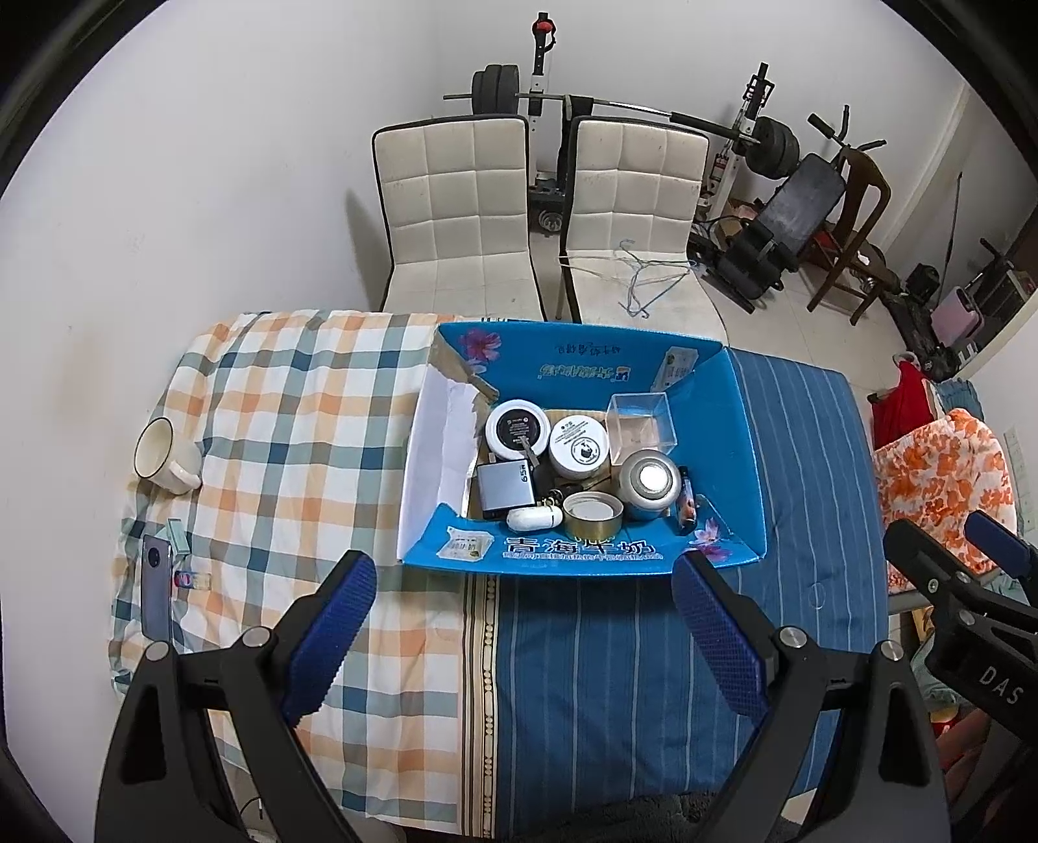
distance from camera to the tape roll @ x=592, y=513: 16 inches
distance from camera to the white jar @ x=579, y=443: 17 inches
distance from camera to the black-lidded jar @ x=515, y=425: 17 inches
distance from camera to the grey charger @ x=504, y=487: 16 inches
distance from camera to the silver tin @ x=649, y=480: 15 inches
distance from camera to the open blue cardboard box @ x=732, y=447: 15 inches
